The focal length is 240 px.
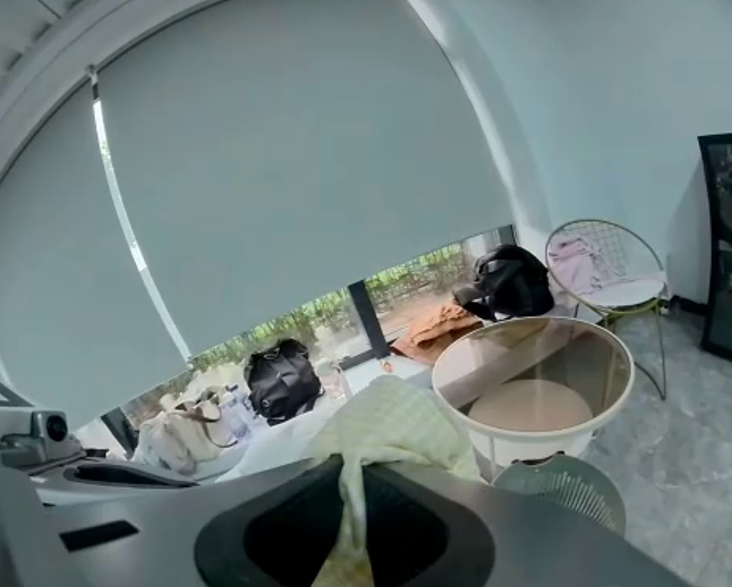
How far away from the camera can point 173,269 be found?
85.8cm

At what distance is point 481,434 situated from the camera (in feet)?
1.602

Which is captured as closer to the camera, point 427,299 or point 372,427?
point 372,427

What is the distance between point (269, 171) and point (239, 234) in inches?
11.32

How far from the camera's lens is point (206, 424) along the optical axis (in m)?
0.799

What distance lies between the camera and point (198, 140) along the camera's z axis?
0.831 m

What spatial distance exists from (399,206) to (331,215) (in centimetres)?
29.6

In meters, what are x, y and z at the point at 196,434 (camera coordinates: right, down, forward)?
(-0.727, 0.576, 0.758)

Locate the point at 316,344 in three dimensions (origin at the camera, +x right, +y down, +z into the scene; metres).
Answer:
(-0.306, 0.312, 1.438)

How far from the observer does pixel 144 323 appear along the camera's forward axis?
0.836 metres

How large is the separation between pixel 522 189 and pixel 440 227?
0.490 metres

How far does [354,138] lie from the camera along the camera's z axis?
972 mm

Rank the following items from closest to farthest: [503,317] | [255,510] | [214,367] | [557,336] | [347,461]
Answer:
[255,510] < [347,461] < [557,336] < [503,317] < [214,367]

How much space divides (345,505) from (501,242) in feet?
5.038

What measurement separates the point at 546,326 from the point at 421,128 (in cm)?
101.0

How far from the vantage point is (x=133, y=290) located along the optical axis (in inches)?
32.13

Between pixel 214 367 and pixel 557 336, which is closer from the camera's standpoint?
pixel 557 336

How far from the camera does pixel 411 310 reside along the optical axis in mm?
1443

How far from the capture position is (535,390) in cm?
78.9

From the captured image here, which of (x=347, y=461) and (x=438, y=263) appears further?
(x=438, y=263)

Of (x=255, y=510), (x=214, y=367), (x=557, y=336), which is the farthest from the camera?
(x=214, y=367)

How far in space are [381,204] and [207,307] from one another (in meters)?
0.864

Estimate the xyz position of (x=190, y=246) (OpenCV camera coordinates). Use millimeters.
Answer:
(-727, -227, 868)
